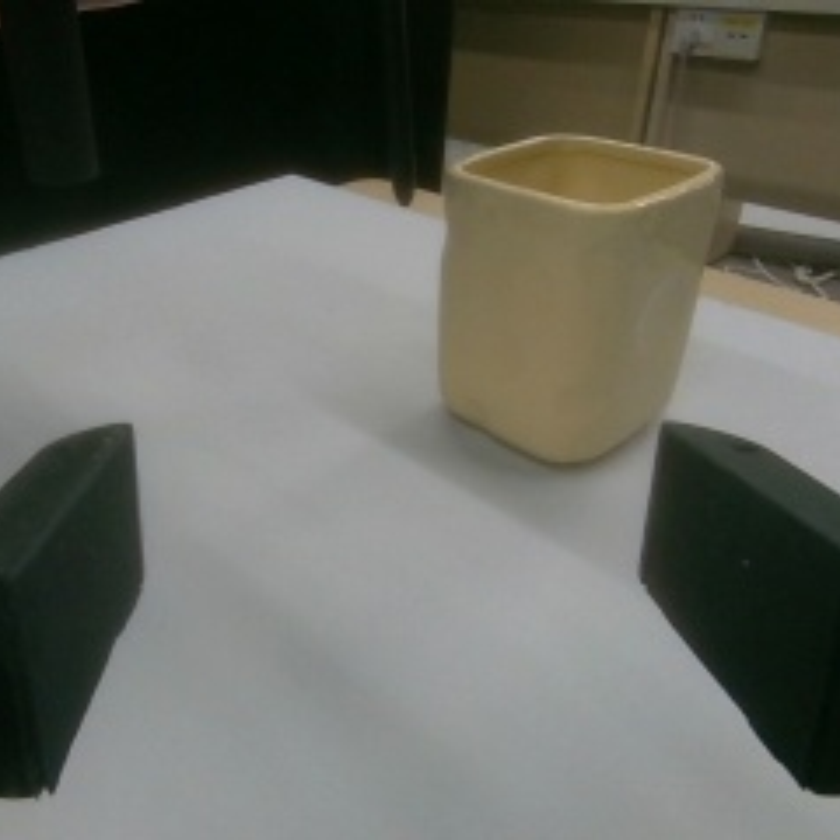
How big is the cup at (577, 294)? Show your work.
Actual size: about 14.1 cm
Endpoints: (571, 461), (584, 139)
Size in the image = sqrt((584 - 571)^2 + (461 - 139)^2) = 322 px
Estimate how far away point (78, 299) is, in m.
0.473
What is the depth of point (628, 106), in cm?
157.3
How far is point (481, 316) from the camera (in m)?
0.304
